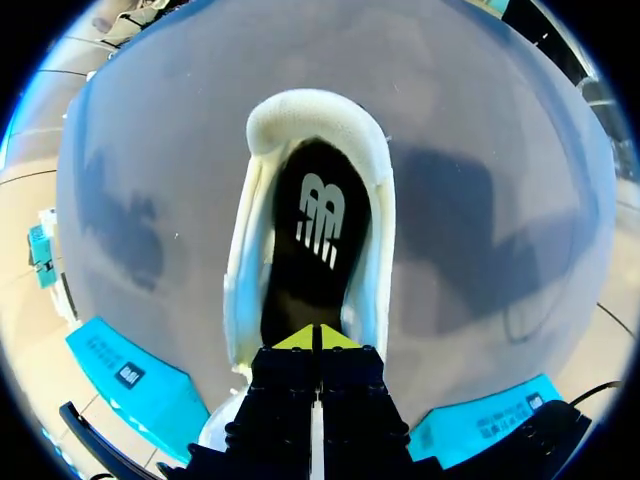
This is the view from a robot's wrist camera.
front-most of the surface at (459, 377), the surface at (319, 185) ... surface at (319, 185)
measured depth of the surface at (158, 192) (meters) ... 0.185
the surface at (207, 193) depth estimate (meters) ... 0.179
